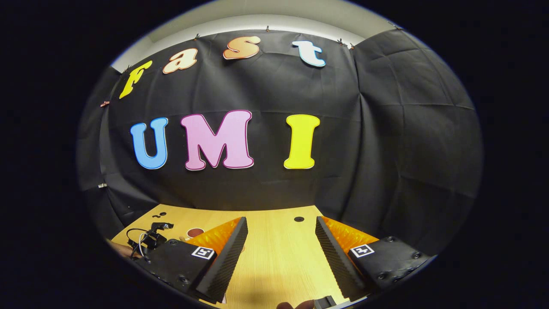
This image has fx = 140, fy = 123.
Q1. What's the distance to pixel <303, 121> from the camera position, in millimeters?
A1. ~670 mm

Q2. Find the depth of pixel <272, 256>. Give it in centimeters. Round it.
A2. ~37 cm

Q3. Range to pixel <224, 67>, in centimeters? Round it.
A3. ~54 cm

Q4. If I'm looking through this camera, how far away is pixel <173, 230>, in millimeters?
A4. ~460 mm

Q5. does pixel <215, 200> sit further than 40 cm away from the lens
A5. yes

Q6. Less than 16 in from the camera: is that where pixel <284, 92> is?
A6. no

